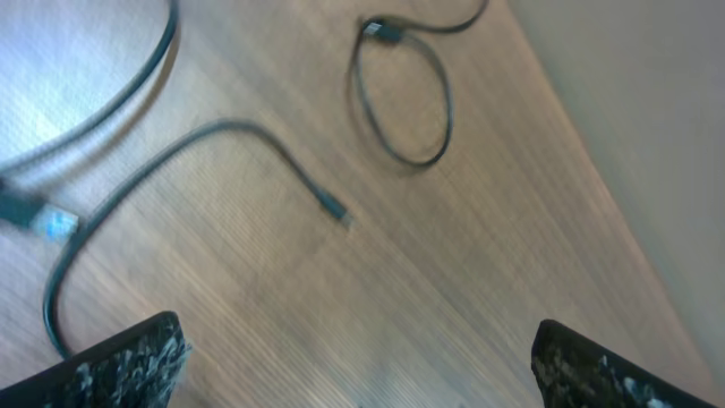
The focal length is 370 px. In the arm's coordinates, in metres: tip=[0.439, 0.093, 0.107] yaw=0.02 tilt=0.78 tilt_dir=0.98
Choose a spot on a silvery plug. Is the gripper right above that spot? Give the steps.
Silvery plug: at (51, 222)
Going straight down, the gripper lands at: (251, 298)
Error right in the picture ≈ -0.089 m
Error up in the picture ≈ 0.035 m
Picture right, in the arm's axes = (cos(yaw), sin(yaw)) = (cos(0.02), sin(0.02)) = (1.000, 0.020)
Picture up, in the arm's axes = (-sin(yaw), cos(yaw)) = (-0.020, 1.000)
Move = error right · picture right + error up · picture up = -0.089 · (1.000, 0.020) + 0.035 · (-0.020, 1.000) = (-0.090, 0.033) m
Target = tip + move = (0.439, 0.093) + (-0.090, 0.033) = (0.349, 0.126) m
Distance to move = √((-0.090)² + 0.033²) = 0.096 m
Lined up (within 0.02 m)? 0.096 ≥ 0.02, so no
